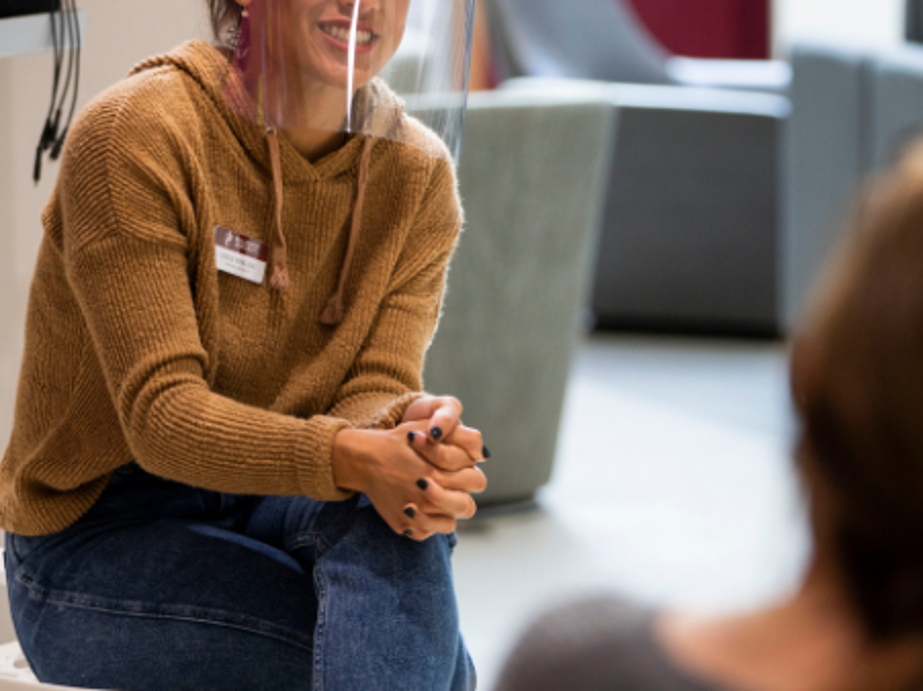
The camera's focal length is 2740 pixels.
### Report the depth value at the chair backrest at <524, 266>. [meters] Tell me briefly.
Close to 4.00 meters.

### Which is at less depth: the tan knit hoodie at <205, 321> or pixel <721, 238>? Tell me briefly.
Going with the tan knit hoodie at <205, 321>.

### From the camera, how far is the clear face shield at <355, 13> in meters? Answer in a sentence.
I'd estimate 2.55 meters.

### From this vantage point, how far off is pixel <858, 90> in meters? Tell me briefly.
About 4.58 meters.

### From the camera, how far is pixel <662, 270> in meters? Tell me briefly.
Looks like 5.10 meters.

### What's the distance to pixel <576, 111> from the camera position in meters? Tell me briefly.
Around 3.99 meters.

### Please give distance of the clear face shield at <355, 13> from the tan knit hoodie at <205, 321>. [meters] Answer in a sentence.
They're about 0.32 meters apart.

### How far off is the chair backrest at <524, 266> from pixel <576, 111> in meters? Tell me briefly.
Around 0.24 meters.

